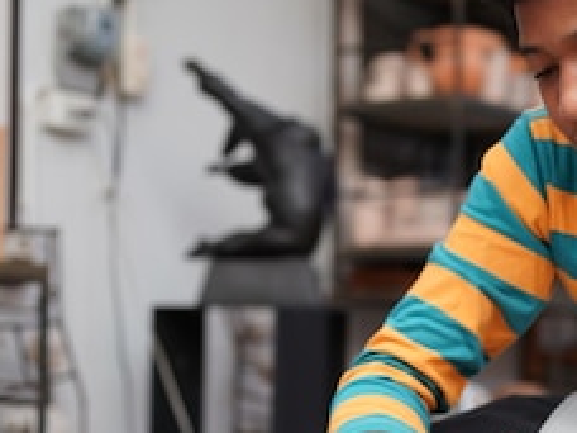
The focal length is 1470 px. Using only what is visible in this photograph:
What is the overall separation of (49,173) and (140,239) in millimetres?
347

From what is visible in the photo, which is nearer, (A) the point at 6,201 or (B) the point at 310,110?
(A) the point at 6,201

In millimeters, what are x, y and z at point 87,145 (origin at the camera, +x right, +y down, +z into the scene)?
(-467, -165, 3522)

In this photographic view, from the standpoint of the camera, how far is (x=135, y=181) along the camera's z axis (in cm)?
367

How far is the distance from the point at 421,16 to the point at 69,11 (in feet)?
4.99

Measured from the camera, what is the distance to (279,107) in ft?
13.5

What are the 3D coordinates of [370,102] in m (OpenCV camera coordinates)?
(0.23, -0.32, 4.17)

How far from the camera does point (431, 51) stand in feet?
14.1

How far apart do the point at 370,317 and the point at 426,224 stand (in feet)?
1.70

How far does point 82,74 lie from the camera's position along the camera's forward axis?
3478 millimetres

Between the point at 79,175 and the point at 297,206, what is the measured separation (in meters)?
0.51

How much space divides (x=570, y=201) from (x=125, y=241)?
7.38 ft

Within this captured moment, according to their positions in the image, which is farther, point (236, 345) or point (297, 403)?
point (236, 345)

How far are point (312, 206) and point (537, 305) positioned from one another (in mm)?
1933

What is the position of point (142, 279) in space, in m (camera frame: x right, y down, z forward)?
(-0.36, 0.16, 3.67)

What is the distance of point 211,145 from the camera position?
12.9 ft

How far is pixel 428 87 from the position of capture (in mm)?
4110

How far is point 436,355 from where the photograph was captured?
1511 mm

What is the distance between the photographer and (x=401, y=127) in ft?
14.9

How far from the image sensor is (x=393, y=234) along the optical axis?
13.5ft
